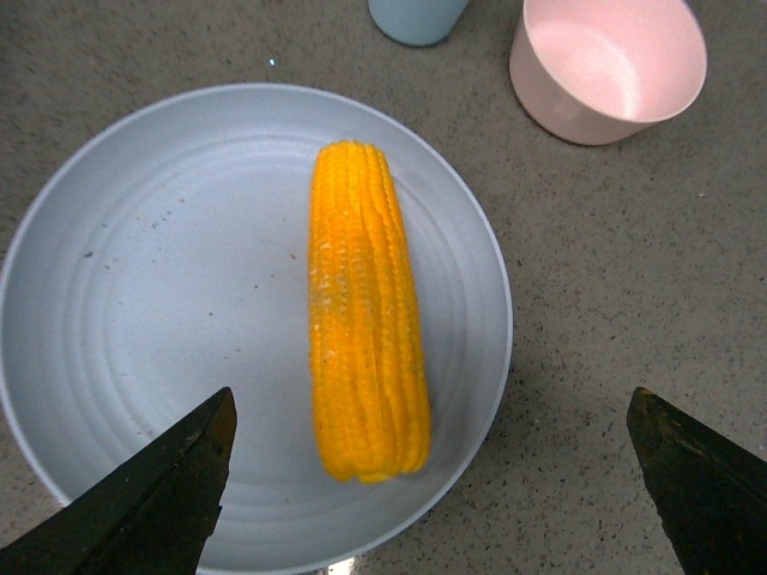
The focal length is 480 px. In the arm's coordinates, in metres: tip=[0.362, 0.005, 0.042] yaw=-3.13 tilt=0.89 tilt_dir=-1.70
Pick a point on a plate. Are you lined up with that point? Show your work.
Plate: at (152, 288)
Where the gripper would land if lowered straight down: (362, 430)
Error right in the picture ≈ -0.096 m
Error up in the picture ≈ 0.065 m
Picture right, in the arm's axes = (cos(yaw), sin(yaw)) = (cos(-3.13), sin(-3.13)) = (-1.000, -0.012)
Picture up, in the arm's axes = (-sin(yaw), cos(yaw)) = (0.012, -1.000)
Move = error right × picture right + error up × picture up = -0.096 × (-1.000, -0.012) + 0.065 × (0.012, -1.000) = (0.097, -0.064) m
Target = tip + move = (0.362, 0.005) + (0.097, -0.064) = (0.459, -0.059) m
Distance to move = √(0.097² + (-0.064)²) = 0.116 m
Lined up (within 0.02 m)? 0.116 ≥ 0.02, so no
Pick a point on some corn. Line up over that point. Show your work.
Corn: at (366, 352)
Where the gripper would land if lowered straight down: (362, 430)
Error right in the picture ≈ 0.000 m
Error up in the picture ≈ 0.030 m
Picture right, in the arm's axes = (cos(yaw), sin(yaw)) = (cos(-3.13), sin(-3.13)) = (-1.000, -0.012)
Picture up, in the arm's axes = (-sin(yaw), cos(yaw)) = (0.012, -1.000)
Move = error right × picture right + error up × picture up = 0.000 × (-1.000, -0.012) + 0.030 × (0.012, -1.000) = (0.000, -0.030) m
Target = tip + move = (0.362, 0.005) + (0.000, -0.030) = (0.362, -0.025) m
Distance to move = √(0.000² + (-0.030)²) = 0.030 m
Lined up before moving (within 0.02 m)? 0.030 ≥ 0.02, so no
